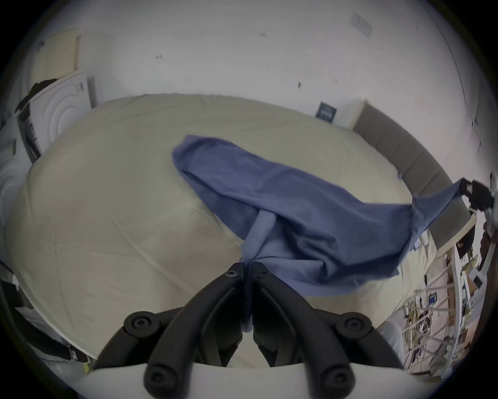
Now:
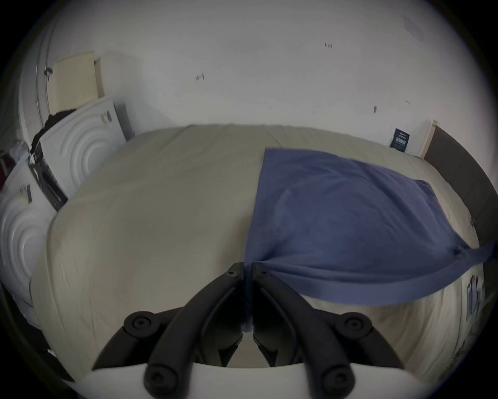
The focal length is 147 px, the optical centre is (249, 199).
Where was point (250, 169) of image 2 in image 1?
[177, 112]
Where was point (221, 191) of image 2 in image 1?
[157, 121]
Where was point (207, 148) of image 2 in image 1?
[154, 105]
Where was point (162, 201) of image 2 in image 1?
[122, 128]
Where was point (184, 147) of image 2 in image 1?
[139, 105]
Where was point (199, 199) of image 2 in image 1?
[144, 125]
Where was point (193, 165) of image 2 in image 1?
[143, 113]
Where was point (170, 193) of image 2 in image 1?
[128, 125]
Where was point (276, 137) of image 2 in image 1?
[203, 99]
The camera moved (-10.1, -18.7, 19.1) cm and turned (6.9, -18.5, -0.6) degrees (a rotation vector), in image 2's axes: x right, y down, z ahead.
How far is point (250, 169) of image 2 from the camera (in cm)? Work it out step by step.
Match in image 1: (177, 112)
Lens distortion: too large to triangulate
Depth ≈ 33.1 cm
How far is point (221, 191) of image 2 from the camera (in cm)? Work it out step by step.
Match in image 1: (157, 121)
Lens distortion: too large to triangulate
Depth ≈ 28.1 cm
